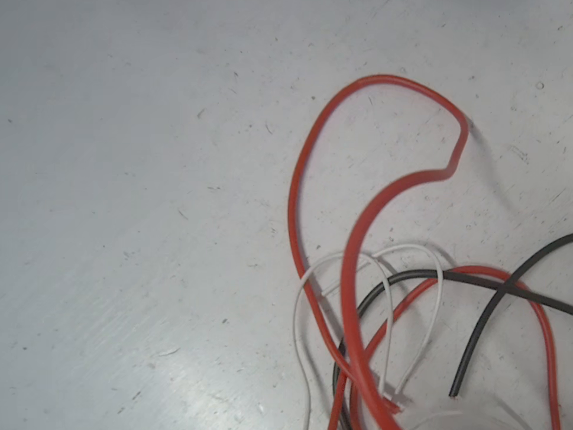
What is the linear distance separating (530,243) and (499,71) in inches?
3.10

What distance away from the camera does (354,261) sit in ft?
0.525

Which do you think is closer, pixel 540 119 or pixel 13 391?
pixel 540 119

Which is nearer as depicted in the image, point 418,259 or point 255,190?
point 418,259

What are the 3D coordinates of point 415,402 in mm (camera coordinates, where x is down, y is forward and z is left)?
(67, 139, -48)

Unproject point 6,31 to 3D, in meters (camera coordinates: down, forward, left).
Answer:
(-0.076, 0.247, 0.121)

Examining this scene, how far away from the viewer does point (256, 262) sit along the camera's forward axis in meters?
0.175

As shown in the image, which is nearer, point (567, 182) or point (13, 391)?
point (567, 182)

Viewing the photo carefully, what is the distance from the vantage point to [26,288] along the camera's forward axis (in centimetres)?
20.0

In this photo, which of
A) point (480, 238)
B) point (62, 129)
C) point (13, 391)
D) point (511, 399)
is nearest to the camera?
point (511, 399)

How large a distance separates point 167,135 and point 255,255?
2.67 inches

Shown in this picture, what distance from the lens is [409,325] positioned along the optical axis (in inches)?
5.81

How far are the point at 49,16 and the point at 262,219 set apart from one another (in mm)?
142

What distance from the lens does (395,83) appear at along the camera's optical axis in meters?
0.183

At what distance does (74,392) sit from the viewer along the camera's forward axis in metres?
0.178

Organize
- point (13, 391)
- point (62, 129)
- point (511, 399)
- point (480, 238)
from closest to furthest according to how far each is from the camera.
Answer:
point (511, 399) < point (480, 238) < point (13, 391) < point (62, 129)

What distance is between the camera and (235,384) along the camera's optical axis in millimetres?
160

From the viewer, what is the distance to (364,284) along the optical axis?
0.158m

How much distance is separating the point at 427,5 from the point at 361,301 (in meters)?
0.138

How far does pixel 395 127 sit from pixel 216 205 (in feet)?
0.276

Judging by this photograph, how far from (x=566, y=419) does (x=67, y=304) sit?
20.5 centimetres

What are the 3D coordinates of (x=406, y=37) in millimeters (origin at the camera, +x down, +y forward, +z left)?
(-78, 191, -57)

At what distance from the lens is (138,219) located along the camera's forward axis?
197 millimetres
